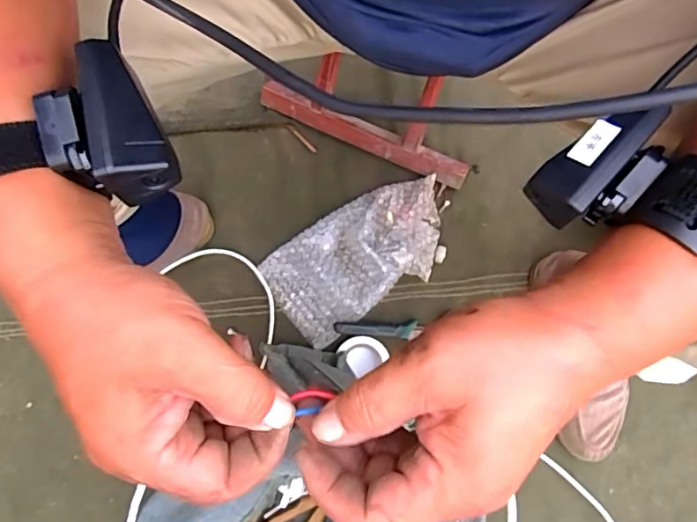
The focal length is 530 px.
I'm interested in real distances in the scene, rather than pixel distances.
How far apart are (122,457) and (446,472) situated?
4.96 inches

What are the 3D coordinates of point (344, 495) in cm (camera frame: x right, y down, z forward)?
(-0.1, 9.4, 21.3)

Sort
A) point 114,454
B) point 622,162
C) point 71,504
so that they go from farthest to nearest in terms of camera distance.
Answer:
point 71,504
point 622,162
point 114,454

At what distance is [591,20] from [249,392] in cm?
30.6

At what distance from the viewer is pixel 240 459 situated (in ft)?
0.756

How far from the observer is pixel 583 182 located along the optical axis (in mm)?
241

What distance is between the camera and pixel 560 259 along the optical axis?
67.8 cm

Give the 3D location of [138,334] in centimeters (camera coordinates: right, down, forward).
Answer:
(-8.0, 2.8, 20.4)

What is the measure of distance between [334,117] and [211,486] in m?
0.603

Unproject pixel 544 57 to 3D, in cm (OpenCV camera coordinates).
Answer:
(13.6, -14.1, 36.5)

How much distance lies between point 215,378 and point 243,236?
1.785 feet

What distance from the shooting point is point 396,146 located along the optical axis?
742 mm

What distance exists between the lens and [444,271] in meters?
0.721

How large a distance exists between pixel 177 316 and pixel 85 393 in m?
0.044

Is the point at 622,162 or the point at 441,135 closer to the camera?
the point at 622,162

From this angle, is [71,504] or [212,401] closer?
[212,401]

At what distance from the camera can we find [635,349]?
213mm

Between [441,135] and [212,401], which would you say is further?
[441,135]

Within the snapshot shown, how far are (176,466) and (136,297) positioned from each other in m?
0.070

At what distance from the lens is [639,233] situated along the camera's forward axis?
8.70 inches

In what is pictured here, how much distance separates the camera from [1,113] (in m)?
0.221

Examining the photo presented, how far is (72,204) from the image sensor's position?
22.5cm

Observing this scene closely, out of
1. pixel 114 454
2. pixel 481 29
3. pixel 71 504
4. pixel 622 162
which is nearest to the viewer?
pixel 114 454
